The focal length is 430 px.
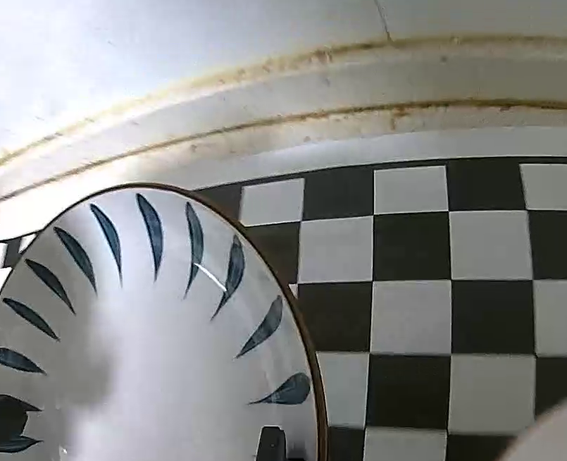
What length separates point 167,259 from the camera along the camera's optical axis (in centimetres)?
16.1

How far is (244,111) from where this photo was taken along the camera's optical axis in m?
0.291

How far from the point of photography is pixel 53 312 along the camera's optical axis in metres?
0.181

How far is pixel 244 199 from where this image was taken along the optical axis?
0.286 m

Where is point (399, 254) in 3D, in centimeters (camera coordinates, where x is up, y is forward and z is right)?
(-1.2, 23.0, 6.2)

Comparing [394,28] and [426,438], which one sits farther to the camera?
[394,28]

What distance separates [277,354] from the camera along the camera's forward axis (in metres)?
0.128

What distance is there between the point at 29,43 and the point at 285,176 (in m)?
0.200

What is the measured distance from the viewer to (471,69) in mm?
219

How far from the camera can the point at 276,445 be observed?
0.102 metres

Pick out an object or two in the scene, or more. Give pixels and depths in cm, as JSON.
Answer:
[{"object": "checkerboard mat", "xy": [444, 303], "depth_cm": 21.0}]

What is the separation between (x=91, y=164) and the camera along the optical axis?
0.372 meters

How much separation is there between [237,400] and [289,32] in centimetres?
19.8

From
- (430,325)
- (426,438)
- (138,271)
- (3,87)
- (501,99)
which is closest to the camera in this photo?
(138,271)

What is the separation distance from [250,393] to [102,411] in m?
0.077

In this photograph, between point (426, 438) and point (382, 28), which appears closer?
point (426, 438)

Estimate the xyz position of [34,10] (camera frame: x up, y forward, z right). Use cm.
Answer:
(14.3, 20.8, -14.7)

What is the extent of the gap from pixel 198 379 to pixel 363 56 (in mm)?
195
